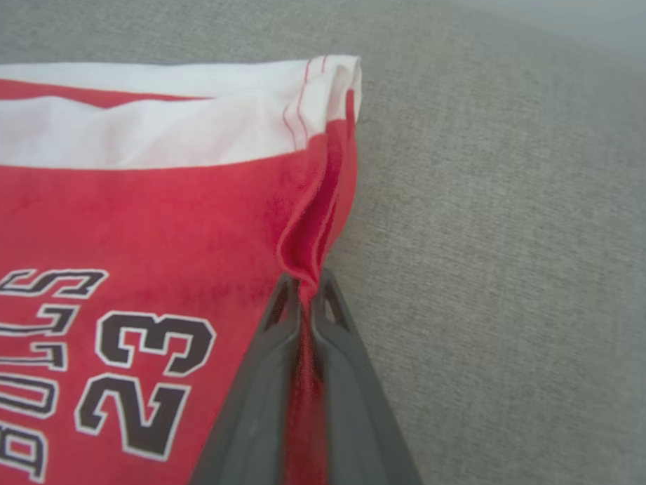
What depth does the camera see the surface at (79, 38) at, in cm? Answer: 14.0 cm.
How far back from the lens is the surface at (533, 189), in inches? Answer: 4.9 in.
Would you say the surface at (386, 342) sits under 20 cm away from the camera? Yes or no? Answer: Yes.
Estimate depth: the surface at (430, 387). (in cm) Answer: 10.1 cm.
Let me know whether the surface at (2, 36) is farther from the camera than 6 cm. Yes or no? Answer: Yes.
